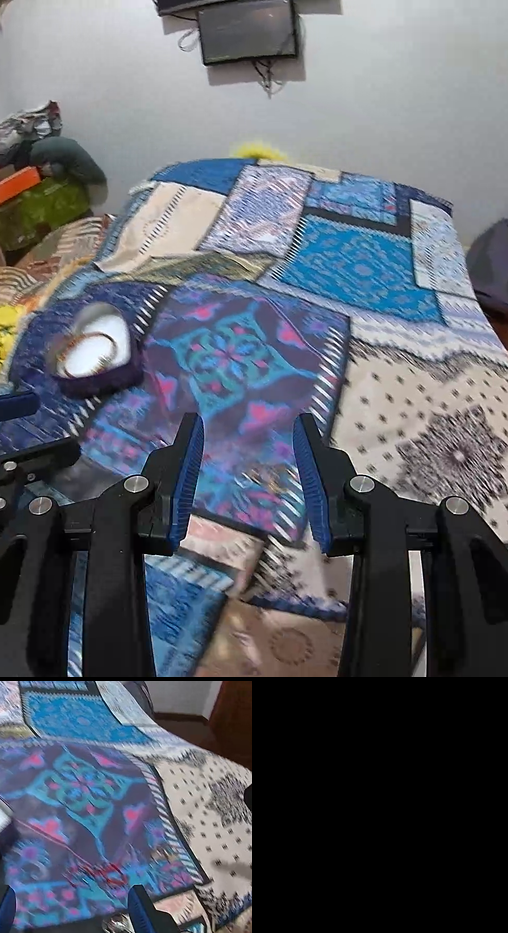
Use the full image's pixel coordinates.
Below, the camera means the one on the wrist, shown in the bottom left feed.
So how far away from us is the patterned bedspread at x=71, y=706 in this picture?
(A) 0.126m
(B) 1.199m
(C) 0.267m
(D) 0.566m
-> D
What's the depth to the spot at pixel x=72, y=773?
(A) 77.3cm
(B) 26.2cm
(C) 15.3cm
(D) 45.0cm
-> B
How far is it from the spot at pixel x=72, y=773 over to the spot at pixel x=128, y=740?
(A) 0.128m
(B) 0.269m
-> B
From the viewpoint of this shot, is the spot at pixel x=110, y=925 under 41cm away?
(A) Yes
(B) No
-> A
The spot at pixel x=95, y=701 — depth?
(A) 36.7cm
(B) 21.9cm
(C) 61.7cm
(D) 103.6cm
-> C
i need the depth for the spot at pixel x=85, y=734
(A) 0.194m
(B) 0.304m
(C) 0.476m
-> C
